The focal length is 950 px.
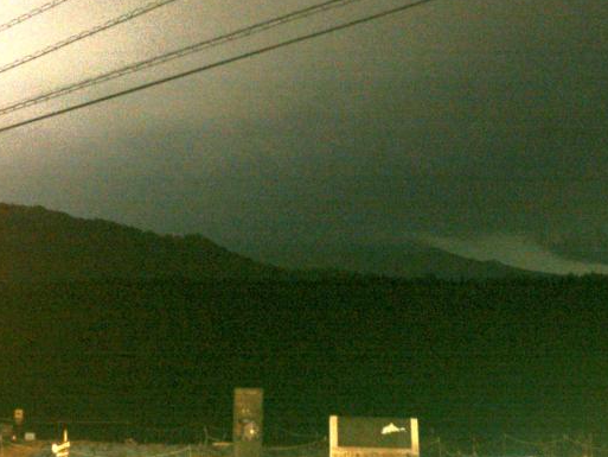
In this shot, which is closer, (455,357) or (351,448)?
(351,448)

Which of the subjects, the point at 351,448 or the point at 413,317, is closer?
the point at 351,448

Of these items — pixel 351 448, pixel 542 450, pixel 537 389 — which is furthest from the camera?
pixel 537 389

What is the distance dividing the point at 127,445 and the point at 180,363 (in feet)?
57.5

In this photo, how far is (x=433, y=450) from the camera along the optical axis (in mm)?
31561

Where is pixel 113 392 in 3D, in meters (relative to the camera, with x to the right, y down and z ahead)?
(-8.79, 7.54, 43.53)

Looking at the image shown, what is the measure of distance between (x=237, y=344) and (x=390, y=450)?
23.9 m

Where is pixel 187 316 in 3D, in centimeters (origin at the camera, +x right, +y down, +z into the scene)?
(-603, 456, 4910)

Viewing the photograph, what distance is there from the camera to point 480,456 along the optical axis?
108 ft

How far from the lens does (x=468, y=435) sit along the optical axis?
39.3 metres

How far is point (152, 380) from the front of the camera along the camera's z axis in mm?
44421

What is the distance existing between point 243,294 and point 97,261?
31.4 meters

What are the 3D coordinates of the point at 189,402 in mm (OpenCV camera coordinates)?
(-5196, 7874, 42712)

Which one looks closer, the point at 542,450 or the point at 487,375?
the point at 542,450

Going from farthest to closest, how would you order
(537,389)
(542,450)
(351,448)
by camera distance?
(537,389)
(542,450)
(351,448)

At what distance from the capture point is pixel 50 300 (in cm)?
4980

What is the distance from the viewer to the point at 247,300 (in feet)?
161

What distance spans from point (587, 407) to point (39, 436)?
23361 millimetres

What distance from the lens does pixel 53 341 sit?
47.4 m

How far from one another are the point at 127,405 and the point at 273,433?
750cm

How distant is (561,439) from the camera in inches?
1378

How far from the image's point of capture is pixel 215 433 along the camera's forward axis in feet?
130

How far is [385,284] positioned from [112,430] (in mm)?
16106
